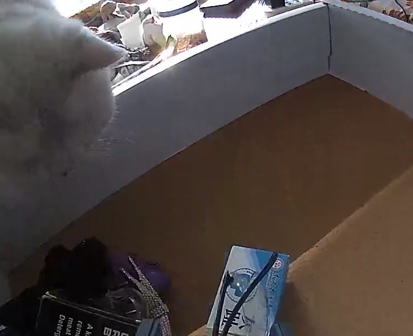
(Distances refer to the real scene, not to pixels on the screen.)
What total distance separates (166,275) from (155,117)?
15.0 centimetres

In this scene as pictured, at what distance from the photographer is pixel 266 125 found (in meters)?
0.356

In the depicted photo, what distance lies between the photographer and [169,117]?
328 millimetres

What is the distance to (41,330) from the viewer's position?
16.4 centimetres

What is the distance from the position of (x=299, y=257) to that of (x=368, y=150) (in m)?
0.136

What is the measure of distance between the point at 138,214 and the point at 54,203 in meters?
0.085

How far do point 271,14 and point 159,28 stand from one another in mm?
281

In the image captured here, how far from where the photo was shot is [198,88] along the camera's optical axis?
12.93 inches

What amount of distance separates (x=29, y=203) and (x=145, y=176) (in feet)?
0.399

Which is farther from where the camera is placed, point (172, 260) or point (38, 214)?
point (38, 214)

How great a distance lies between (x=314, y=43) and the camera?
37.0cm

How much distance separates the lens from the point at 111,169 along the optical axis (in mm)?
323

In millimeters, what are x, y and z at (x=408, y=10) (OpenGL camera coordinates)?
(529, 464, -726)

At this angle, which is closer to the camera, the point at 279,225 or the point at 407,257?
the point at 407,257

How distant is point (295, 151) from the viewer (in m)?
0.320

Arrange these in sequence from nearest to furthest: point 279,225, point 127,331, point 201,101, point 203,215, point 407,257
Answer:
point 127,331
point 407,257
point 279,225
point 203,215
point 201,101

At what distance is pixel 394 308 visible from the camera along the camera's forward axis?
192 mm

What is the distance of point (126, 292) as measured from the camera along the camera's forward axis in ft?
0.622

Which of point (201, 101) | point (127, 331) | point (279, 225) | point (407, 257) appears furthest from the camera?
point (201, 101)

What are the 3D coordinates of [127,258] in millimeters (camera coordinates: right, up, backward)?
(-62, -69, -249)

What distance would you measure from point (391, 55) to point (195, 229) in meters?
0.272

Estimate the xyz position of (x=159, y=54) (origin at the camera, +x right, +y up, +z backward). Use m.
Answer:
(-0.090, 0.225, -0.633)

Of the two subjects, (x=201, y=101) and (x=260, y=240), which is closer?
(x=260, y=240)
